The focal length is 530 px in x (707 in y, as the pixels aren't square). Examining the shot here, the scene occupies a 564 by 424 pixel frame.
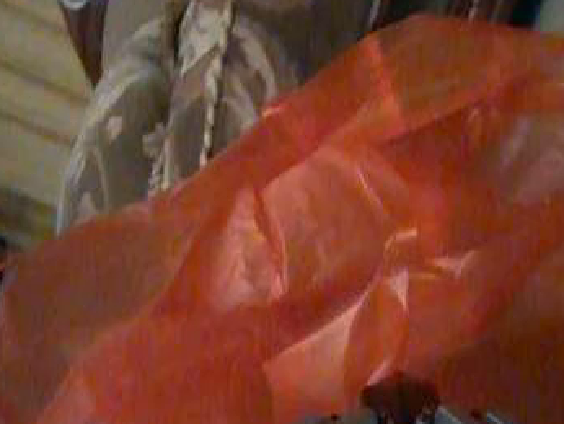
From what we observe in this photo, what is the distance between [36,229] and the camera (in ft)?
8.24

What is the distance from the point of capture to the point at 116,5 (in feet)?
5.23

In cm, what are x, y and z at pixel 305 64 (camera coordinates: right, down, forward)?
(3.0, -13.2, 63.9)

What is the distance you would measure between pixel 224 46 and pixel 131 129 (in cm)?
30.8

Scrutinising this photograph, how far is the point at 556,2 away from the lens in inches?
28.36

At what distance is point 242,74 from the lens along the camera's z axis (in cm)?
66.0

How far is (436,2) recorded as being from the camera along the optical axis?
2.294 ft

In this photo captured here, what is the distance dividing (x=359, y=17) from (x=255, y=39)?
4.95 inches

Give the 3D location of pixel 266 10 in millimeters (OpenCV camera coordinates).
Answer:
(-16, -176, 629)

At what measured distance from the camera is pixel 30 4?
2186 millimetres

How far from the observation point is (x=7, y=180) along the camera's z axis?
7.869 ft

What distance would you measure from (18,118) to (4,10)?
0.32 m

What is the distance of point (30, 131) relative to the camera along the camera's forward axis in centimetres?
235.4

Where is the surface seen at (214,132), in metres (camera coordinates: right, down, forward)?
(-0.083, -0.075, 0.693)

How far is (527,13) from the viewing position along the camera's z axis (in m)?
0.79
